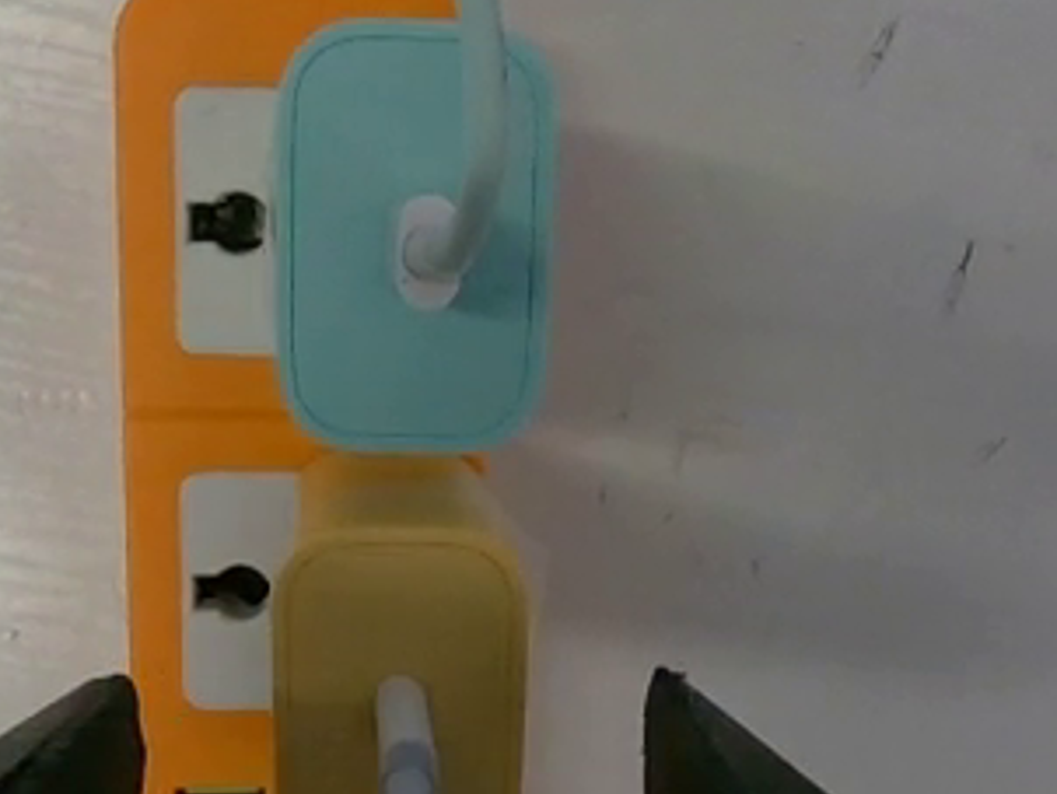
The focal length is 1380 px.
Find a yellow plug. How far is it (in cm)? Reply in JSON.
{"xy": [400, 582], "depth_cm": 14.4}
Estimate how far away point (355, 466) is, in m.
0.164
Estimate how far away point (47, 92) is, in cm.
19.9
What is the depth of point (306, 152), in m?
0.133
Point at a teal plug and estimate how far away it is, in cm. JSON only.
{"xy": [400, 365], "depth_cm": 14.0}
